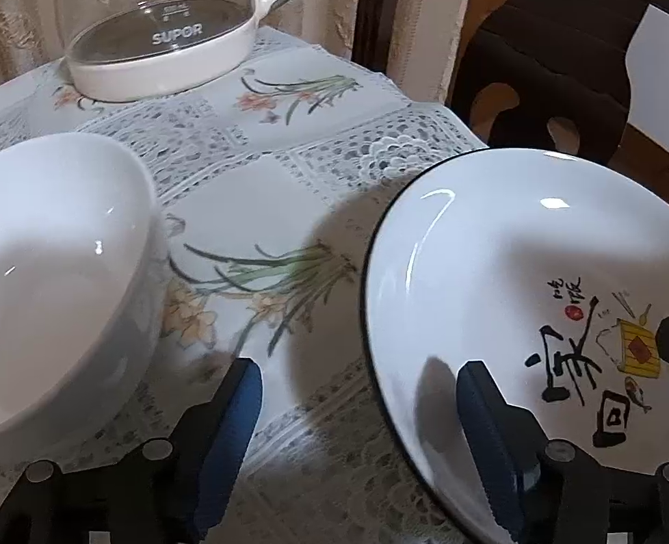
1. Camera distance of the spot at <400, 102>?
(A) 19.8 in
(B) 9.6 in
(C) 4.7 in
B
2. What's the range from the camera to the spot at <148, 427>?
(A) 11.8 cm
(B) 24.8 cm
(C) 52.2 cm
A
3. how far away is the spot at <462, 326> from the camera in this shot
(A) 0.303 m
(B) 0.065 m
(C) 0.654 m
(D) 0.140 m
D
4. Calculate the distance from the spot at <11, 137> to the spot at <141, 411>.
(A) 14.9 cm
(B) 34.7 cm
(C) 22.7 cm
C
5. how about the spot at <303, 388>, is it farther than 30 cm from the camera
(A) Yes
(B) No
B
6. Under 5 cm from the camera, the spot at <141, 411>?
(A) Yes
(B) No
B
